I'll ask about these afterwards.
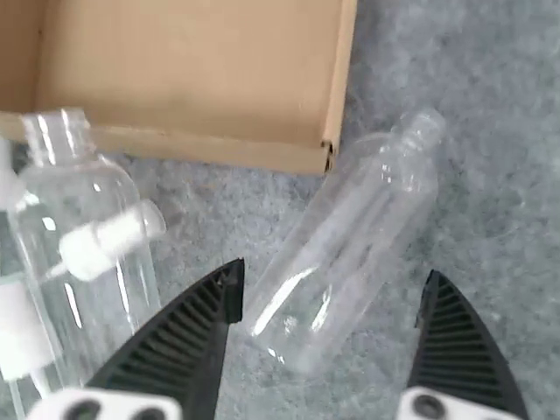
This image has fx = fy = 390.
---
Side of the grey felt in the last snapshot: right.
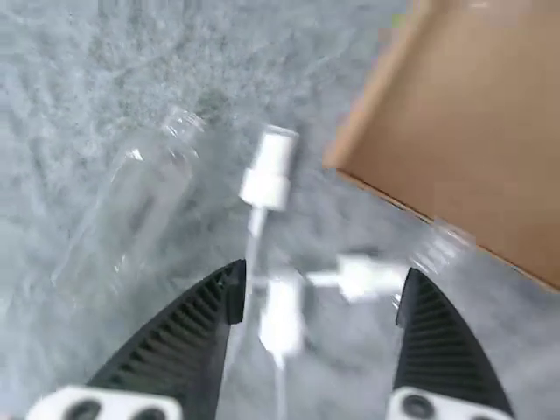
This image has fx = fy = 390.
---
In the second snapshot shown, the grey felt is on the left.
